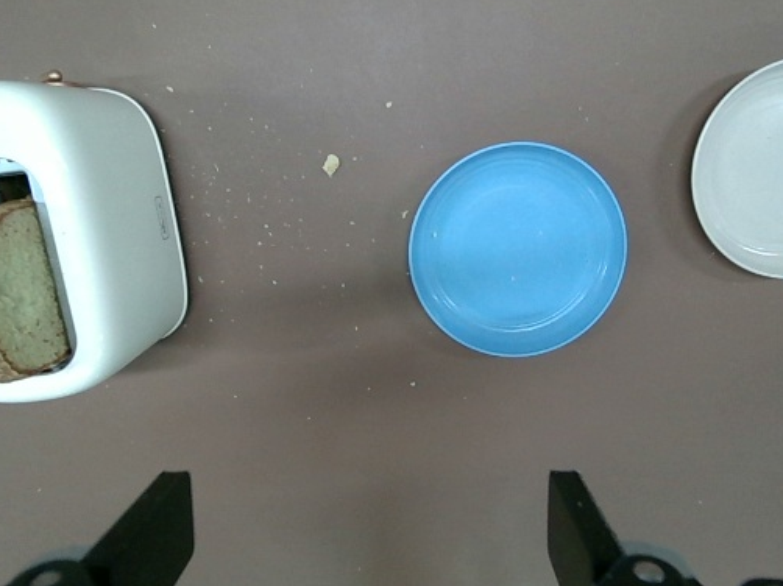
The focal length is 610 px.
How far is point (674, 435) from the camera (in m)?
0.61
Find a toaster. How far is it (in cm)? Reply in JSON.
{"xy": [53, 141], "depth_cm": 39.5}
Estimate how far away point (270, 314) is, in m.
0.58
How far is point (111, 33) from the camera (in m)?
0.53
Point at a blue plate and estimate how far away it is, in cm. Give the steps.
Position in the image: (518, 240)
Endpoints: (409, 249), (626, 249)
Size in the image = 626 - 409 = 217 px
Physical size ≈ 19.9 cm
Distance from the camera = focal length · physical size / size in the image = 610 · 19.9 / 217 = 55.9 cm
